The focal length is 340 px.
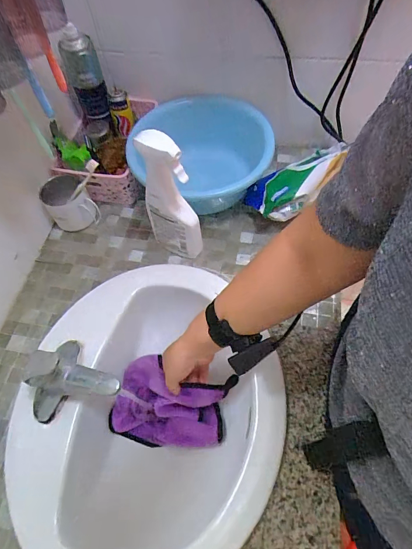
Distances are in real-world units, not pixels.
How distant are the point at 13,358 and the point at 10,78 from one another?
42.0cm

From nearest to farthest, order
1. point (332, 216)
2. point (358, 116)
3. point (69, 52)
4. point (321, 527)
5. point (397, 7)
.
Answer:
point (332, 216)
point (321, 527)
point (397, 7)
point (69, 52)
point (358, 116)

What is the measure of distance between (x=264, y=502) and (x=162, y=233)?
1.471 ft

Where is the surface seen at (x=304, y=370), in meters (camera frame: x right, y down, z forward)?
(0.159, 0.154, 0.539)

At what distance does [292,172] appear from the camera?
620 millimetres

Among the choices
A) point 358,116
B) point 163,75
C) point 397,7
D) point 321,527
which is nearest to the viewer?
point 321,527

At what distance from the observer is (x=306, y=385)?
0.53m

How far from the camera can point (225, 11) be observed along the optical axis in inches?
23.02

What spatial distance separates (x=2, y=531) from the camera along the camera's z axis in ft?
1.55

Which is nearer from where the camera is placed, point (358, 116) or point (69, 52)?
point (69, 52)

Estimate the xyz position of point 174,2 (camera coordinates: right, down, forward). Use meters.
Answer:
(-0.048, -0.408, 0.510)

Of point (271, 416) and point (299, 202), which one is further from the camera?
point (299, 202)

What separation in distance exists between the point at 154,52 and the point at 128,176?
276 mm

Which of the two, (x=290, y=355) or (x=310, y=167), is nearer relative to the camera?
(x=290, y=355)

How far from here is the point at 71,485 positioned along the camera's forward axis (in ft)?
1.61

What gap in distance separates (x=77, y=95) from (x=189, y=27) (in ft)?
0.80

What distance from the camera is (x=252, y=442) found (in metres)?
0.49

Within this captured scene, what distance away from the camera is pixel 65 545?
0.44m

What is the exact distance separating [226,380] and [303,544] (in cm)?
24.3

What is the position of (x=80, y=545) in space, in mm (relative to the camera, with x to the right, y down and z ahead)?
(-165, 358, 442)

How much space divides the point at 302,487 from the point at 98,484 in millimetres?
298

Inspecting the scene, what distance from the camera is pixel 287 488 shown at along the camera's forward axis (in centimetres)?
46.1

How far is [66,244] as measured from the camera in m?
0.69
